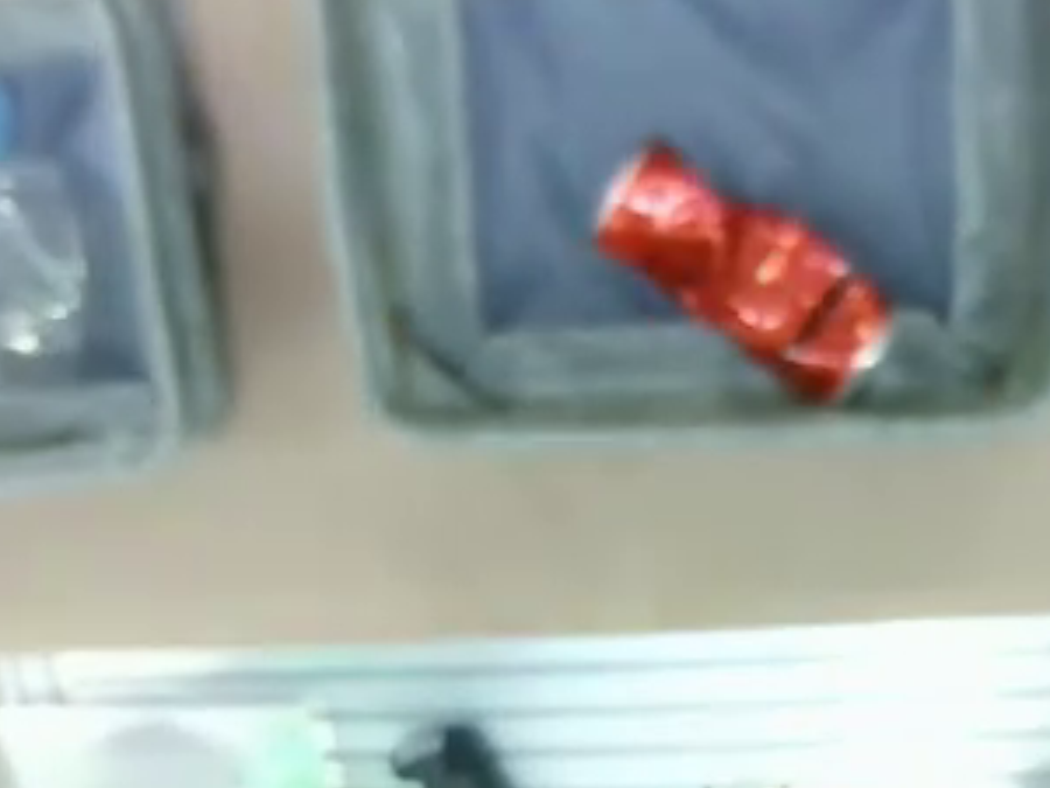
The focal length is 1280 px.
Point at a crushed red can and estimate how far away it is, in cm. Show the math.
Location: (750, 274)
Endpoints: (621, 176), (874, 363)
Size in the image = √((874 − 621)² + (363 − 176)²) = 315 px
True size ≈ 12.7 cm
Distance from the camera = focal length × true size / size in the image = 1280 × 12.7 / 315 = 51.6 cm
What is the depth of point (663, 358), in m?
0.558
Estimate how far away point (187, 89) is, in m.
0.523
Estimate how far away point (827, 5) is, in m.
0.498
